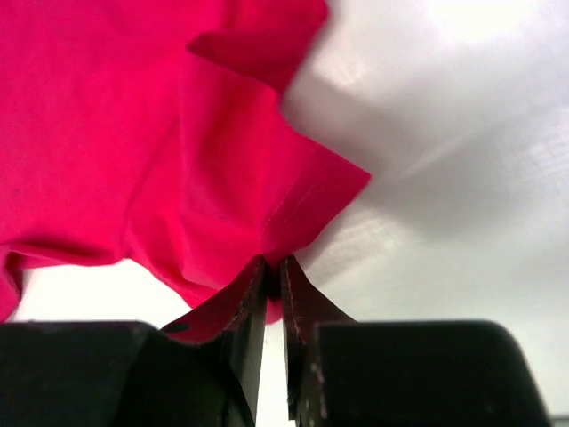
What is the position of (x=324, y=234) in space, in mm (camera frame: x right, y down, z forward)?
(20, 10, 187)

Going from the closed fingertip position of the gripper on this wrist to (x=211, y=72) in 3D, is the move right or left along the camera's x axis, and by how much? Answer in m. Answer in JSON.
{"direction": "left", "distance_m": 0.030}

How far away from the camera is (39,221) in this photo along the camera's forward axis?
0.292 meters

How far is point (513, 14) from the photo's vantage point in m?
0.123

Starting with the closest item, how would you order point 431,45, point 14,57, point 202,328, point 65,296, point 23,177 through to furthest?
point 202,328 → point 431,45 → point 14,57 → point 23,177 → point 65,296

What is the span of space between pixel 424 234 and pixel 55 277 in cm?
32.2

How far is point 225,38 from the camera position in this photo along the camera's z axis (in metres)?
0.157

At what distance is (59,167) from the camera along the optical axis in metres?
0.257

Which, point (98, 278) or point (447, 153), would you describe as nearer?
point (447, 153)

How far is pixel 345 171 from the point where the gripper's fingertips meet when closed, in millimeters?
51

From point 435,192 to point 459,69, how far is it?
0.051m

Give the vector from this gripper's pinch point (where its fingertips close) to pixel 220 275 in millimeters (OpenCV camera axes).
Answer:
(-33, 15, 56)

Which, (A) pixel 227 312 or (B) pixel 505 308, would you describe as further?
(B) pixel 505 308

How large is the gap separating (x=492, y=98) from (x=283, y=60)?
0.088 meters

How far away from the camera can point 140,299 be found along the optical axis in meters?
0.277

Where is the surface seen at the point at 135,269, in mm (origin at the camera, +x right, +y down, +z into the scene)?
(-114, 40, 265)

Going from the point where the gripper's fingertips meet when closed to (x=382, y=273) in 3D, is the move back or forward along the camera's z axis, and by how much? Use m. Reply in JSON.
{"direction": "forward", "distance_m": 0.032}

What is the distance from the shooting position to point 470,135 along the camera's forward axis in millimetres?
142

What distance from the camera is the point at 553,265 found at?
0.147m

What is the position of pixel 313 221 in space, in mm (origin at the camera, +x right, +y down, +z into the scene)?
(13, 2, 163)

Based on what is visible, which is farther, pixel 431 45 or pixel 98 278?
pixel 98 278

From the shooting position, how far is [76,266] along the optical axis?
29.9 centimetres

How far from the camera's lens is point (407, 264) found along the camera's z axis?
0.572 ft

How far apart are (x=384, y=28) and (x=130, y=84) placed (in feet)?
0.470

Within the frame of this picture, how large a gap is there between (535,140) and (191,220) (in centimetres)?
16.7

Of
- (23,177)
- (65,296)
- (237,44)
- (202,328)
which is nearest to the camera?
(202,328)

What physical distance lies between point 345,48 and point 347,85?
15 millimetres
